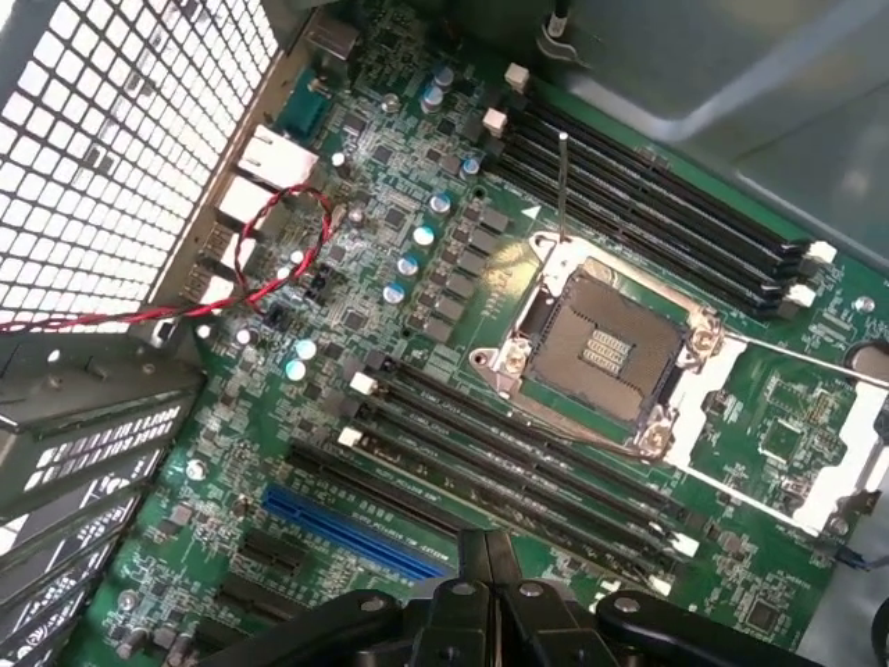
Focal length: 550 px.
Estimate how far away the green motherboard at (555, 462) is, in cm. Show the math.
True size ≈ 30.0 cm
Edge pixels: (202, 322), (831, 572)
Apparent size = √((831 - 202)² + (572 - 322)²) = 677 px
Depth = focal length × true size / apparent size = 550 × 30.0 / 677 = 24.4 cm
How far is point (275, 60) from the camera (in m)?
0.190
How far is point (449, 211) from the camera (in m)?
0.233
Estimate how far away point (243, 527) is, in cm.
22.7
